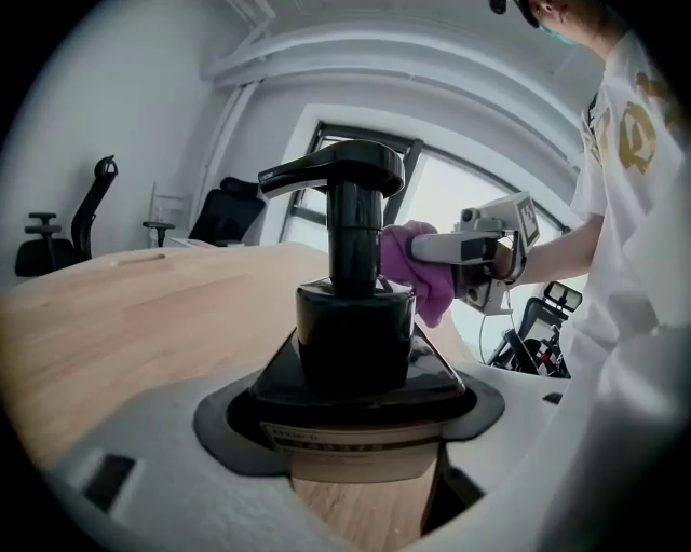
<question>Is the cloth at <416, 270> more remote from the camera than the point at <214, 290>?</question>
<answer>Nope.</answer>
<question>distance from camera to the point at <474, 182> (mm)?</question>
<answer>Depth: 1053 mm.</answer>
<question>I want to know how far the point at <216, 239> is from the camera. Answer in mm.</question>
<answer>Its depth is about 968 mm.</answer>
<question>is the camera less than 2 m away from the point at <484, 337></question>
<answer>Yep.</answer>
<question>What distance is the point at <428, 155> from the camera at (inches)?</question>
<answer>About 43.4 in from the camera.</answer>
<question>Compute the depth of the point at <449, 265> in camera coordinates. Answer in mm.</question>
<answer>163 mm from the camera.</answer>
